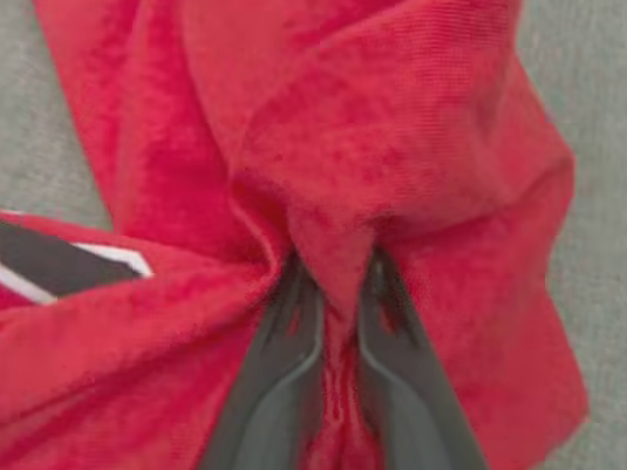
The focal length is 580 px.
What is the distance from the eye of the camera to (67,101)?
13.6 centimetres

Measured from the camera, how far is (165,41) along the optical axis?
0.427 ft

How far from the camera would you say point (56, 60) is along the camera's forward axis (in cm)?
13.7

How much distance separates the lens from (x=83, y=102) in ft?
0.443
